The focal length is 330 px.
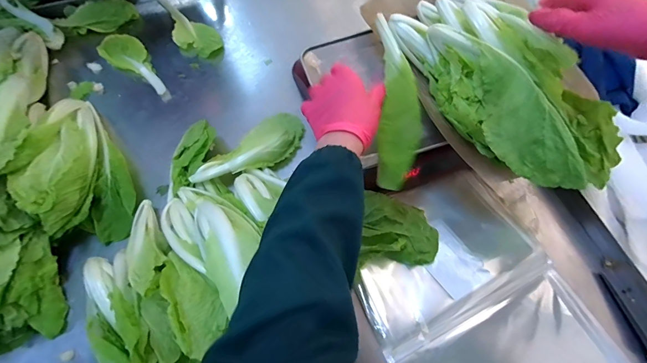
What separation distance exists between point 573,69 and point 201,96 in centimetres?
64.1

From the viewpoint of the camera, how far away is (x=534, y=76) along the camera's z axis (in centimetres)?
41.8

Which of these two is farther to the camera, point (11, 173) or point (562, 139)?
point (11, 173)

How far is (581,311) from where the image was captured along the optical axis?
0.46 meters

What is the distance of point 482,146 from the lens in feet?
1.39

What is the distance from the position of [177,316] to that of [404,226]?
330 millimetres

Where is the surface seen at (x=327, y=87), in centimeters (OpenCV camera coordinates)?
(0.4, -11.7, 41.3)

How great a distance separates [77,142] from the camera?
0.57 m

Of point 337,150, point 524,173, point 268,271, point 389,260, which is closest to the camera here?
point 268,271

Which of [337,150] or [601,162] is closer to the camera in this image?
[337,150]

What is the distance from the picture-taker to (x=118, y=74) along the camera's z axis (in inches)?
27.51

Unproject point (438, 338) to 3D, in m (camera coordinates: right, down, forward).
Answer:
(0.153, 0.210, 0.443)

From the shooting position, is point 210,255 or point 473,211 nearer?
point 210,255

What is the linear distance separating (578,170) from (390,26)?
12.26 inches

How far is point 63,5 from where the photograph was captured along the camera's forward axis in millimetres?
742

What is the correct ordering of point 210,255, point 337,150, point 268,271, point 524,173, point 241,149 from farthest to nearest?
point 241,149 → point 210,255 → point 524,173 → point 337,150 → point 268,271

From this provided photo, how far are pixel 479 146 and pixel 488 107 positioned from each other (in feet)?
0.16

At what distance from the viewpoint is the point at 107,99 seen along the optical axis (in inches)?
26.68

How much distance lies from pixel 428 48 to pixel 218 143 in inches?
15.48

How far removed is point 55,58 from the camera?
71.9 centimetres

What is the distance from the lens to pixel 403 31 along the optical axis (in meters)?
0.49

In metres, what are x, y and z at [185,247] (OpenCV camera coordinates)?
(-0.201, 0.096, 0.483)

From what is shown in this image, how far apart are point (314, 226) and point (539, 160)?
276mm
